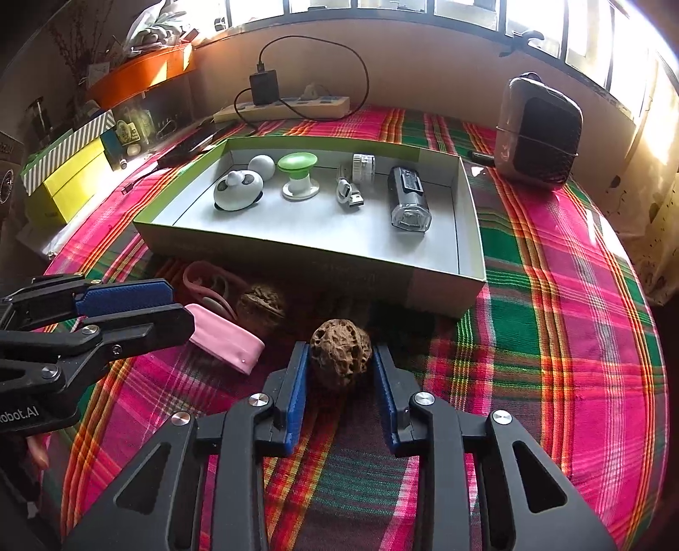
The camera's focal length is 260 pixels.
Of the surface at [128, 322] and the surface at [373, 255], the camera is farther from the surface at [373, 255].
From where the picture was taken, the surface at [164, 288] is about 5 inches away.
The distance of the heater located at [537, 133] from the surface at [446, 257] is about 8 inches.
